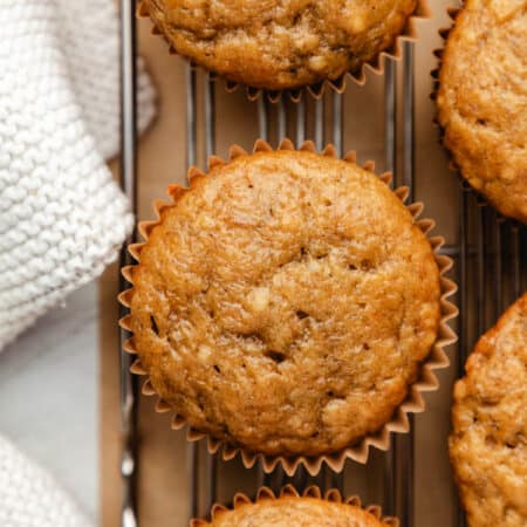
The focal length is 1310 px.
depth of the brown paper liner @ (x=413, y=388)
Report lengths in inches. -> Maybe 11.0in.
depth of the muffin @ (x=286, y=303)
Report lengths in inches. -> Maybe 10.7in.
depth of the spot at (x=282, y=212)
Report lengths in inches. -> Maybe 10.7in.
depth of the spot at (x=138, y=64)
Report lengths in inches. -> Maybe 12.0in.
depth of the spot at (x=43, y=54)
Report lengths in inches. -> Maybe 11.2in.
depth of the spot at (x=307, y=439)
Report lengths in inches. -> Maybe 10.9in.
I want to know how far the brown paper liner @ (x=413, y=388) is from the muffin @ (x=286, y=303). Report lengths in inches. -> Looks like 1.3in.
